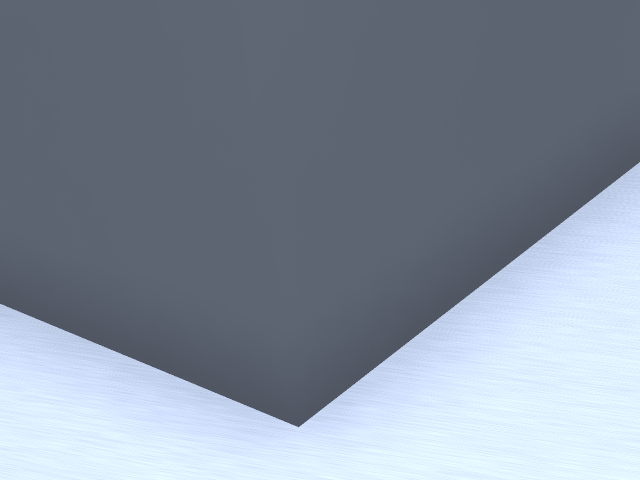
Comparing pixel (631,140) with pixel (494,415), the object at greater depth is pixel (631,140).
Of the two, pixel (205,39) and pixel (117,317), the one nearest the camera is pixel (205,39).
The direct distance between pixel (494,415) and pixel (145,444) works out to 11cm.
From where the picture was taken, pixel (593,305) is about 48cm away.
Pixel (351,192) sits 42cm from the camera.
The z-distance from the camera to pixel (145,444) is 43cm.
